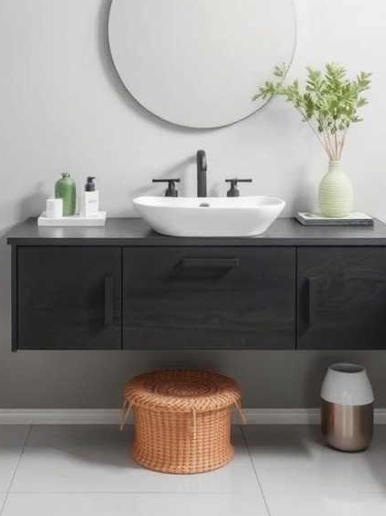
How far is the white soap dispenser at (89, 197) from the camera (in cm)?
304.7
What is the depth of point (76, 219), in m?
3.02
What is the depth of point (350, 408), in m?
2.96
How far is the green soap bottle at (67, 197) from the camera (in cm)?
307.6
